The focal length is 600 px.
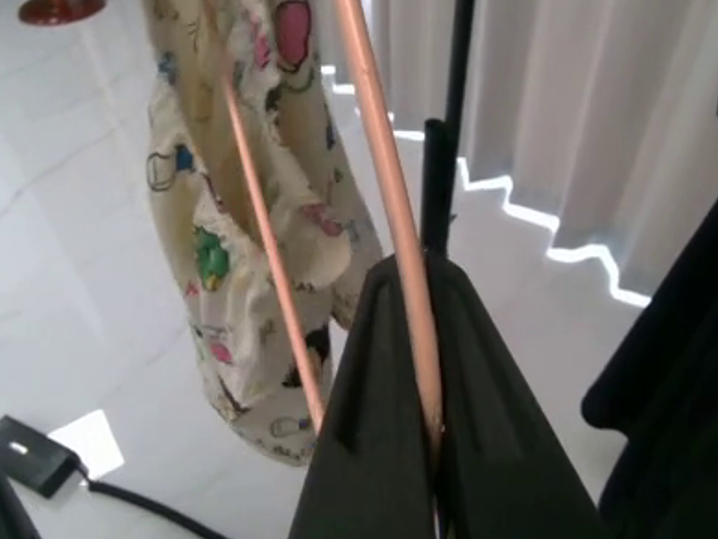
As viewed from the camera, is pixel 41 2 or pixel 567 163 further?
pixel 41 2

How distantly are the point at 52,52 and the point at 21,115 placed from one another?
446 millimetres

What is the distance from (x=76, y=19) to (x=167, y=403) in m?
2.020

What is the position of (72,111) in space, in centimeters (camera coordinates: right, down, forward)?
(-100.6, -55.4, 211.7)

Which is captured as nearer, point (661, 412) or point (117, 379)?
point (661, 412)

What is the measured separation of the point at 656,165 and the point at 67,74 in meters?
2.067

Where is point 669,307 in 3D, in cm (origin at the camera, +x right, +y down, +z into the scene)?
(33.6, 4.1, 64.4)

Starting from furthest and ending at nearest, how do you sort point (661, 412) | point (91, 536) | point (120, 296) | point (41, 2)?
point (41, 2) > point (120, 296) > point (91, 536) > point (661, 412)

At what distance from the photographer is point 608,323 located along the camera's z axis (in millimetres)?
1436

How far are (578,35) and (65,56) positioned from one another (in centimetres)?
197.1

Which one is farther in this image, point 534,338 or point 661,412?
point 534,338

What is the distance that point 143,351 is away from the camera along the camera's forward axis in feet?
4.652

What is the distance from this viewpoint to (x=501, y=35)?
1.504m

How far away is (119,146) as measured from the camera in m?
1.966

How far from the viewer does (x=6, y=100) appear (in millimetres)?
2178

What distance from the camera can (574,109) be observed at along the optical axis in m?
1.493

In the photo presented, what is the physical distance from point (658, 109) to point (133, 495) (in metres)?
1.398

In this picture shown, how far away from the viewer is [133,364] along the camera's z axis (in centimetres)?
139.4

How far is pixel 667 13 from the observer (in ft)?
3.973

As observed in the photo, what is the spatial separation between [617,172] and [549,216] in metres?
0.241

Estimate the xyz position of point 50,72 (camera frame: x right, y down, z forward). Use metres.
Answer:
(-1.177, -0.750, 2.299)

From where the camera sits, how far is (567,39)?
139.6cm

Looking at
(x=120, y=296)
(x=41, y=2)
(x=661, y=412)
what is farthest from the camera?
(x=41, y=2)
